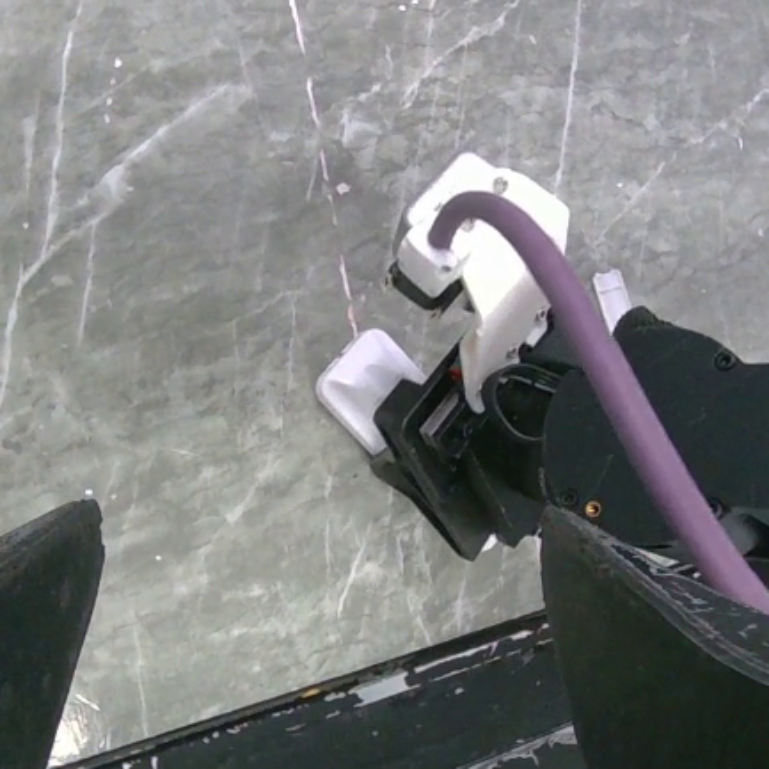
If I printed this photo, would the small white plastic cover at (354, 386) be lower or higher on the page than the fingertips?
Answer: higher
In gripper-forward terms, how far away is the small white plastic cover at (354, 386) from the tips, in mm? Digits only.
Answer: 187
